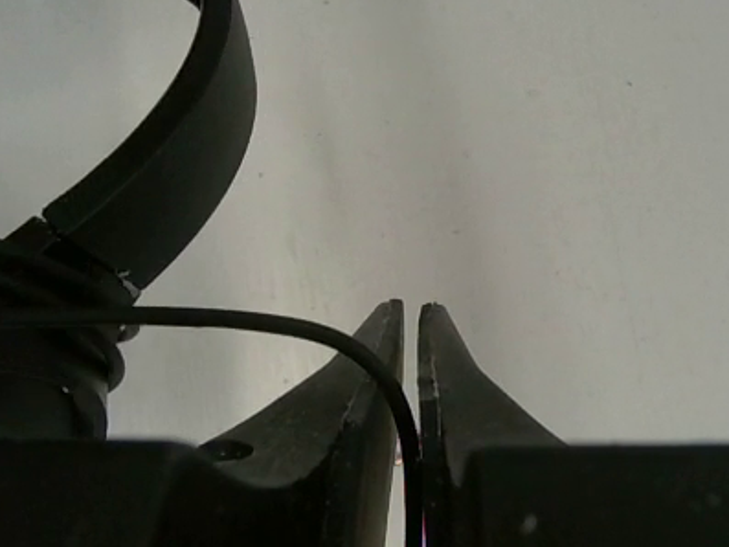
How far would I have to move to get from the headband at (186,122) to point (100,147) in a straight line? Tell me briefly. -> Around 219 mm, point to point.
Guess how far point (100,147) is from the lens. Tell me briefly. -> I'd say 328 mm.
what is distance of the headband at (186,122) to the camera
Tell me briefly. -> 129 mm from the camera.
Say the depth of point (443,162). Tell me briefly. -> About 362 mm.
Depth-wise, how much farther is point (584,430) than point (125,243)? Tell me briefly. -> Roughly 238 mm farther from the camera.
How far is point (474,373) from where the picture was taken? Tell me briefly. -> 105 mm.
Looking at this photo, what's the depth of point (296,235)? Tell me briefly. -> It's 343 mm away.
